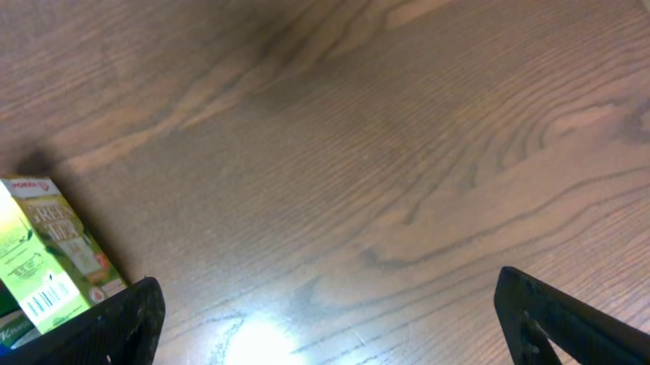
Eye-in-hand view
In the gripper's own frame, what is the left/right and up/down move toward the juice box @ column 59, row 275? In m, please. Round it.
It's 0.19 m left and 0.09 m down.
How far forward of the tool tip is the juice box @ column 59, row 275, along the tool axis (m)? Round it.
Still 0.11 m.
